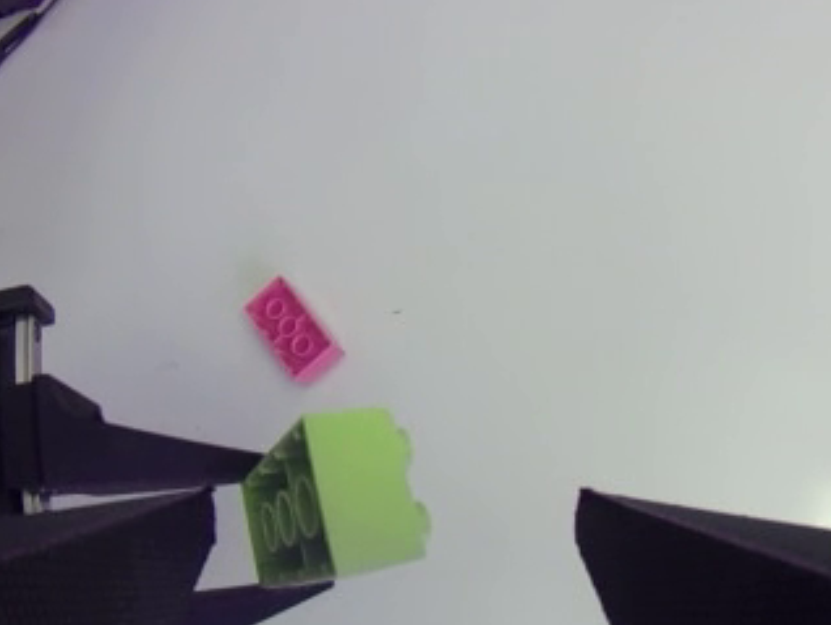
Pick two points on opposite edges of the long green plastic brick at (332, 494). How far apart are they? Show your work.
Physical span: about 3.0 cm
Edges: (316, 414), (348, 573)
Span in pixels = sqrt((348 - 316)^2 + (573 - 414)^2) = 162 px
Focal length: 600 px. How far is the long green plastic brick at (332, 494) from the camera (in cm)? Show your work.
Distance from the camera = focal length * physical span / span in pixels = 600 * 3.0 / 162 = 11.1 cm
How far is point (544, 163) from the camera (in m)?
0.358
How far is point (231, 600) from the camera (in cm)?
14.5
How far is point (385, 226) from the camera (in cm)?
37.9
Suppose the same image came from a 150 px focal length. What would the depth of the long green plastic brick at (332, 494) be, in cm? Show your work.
Distance from the camera = focal length * physical span / span in pixels = 150 * 3.0 / 162 = 2.8 cm
